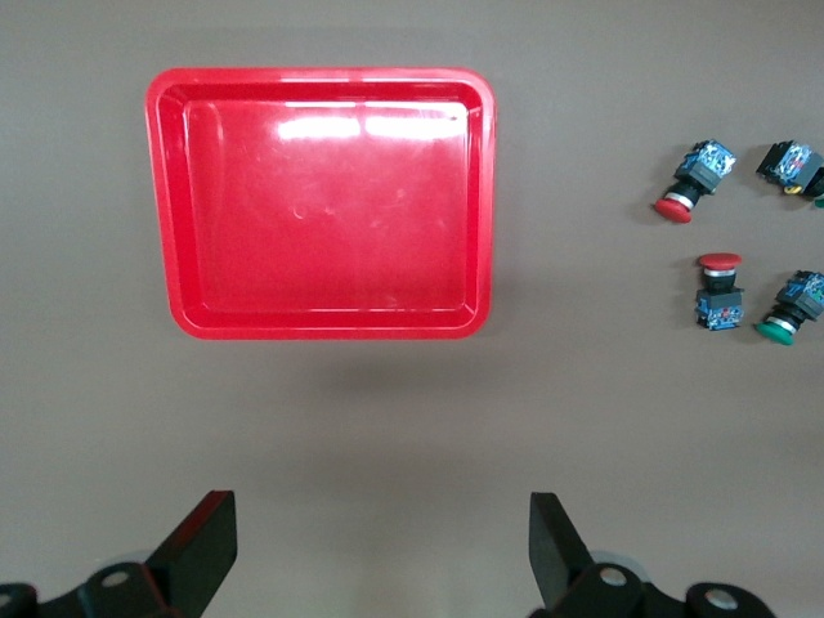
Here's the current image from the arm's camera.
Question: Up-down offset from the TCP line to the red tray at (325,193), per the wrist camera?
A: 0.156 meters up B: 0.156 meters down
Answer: A

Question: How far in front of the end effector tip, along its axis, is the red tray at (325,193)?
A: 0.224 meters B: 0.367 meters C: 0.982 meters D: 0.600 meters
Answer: B

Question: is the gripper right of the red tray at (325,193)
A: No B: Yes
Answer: B

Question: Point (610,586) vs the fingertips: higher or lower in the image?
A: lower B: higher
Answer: A

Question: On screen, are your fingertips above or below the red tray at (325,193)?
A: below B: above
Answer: A

